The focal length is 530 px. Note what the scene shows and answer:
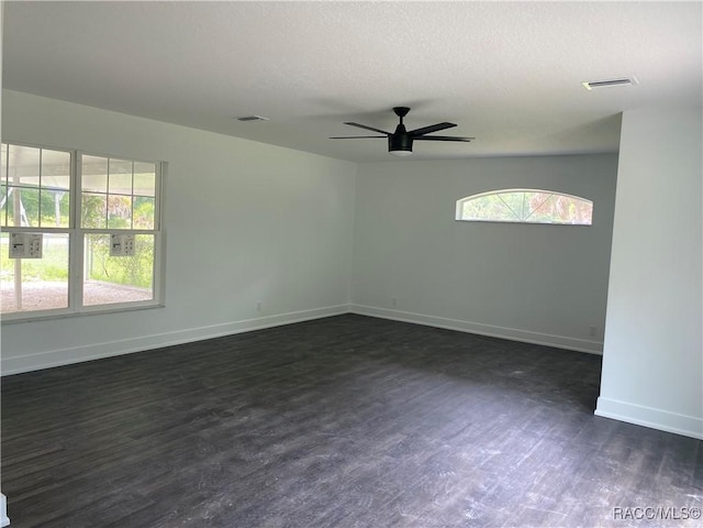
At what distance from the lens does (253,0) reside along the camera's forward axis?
242 cm

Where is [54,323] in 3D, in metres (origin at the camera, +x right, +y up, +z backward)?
(-2.78, -0.56, -4.93)

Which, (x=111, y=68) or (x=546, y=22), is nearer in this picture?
(x=546, y=22)

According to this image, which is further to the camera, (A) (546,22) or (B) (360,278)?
(B) (360,278)

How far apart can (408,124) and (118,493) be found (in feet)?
12.6

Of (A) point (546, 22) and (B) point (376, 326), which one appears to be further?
(B) point (376, 326)

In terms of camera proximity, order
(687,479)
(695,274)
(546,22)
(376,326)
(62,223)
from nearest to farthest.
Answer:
(546,22)
(687,479)
(695,274)
(62,223)
(376,326)

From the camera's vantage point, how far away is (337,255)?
834 centimetres

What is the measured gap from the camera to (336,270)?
834 centimetres

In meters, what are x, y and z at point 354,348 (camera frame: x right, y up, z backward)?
(0.03, -1.00, -6.25)

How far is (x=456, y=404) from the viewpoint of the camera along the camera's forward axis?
442 cm

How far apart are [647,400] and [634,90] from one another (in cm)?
236

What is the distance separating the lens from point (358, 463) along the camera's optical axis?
10.6 ft

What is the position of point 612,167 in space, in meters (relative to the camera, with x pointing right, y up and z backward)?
(3.14, 1.16, -6.33)

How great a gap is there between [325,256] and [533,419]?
456 centimetres

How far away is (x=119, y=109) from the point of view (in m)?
5.07

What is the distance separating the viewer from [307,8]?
2.46 metres

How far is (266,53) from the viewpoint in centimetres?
313

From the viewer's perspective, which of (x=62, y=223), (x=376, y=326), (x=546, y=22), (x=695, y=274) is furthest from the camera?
(x=376, y=326)

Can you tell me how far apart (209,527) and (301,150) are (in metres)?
5.53

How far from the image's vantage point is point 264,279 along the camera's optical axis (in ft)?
23.2

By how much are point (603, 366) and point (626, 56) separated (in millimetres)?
2509

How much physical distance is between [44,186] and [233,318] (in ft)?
8.78
